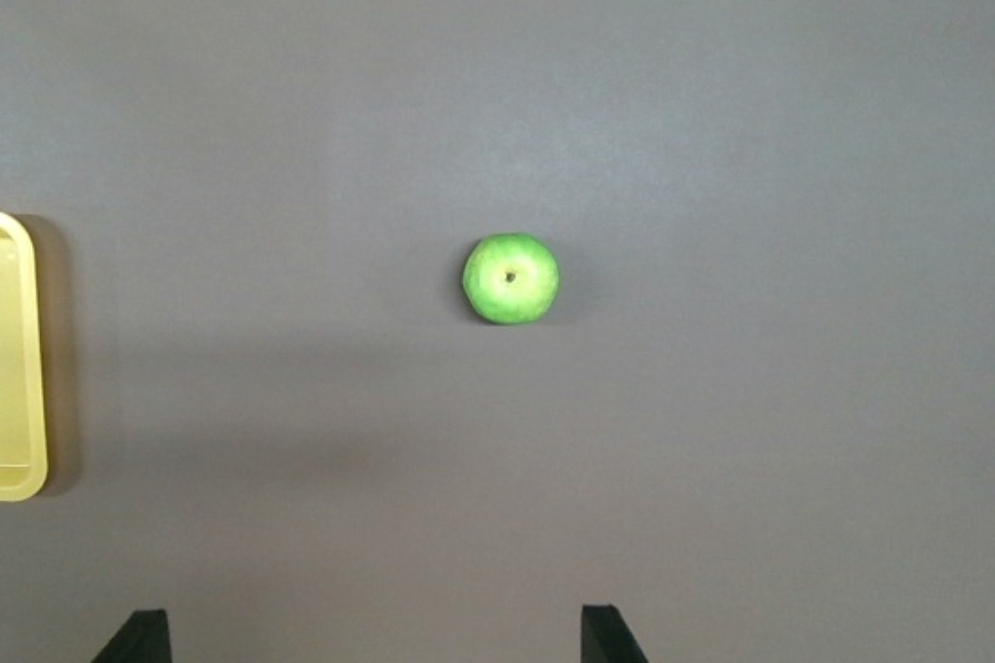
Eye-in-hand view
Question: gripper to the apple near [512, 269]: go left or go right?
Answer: Right

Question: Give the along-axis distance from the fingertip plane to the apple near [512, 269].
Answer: 40.4cm

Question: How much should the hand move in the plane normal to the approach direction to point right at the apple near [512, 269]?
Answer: Right: 8.6cm, up: 9.1cm

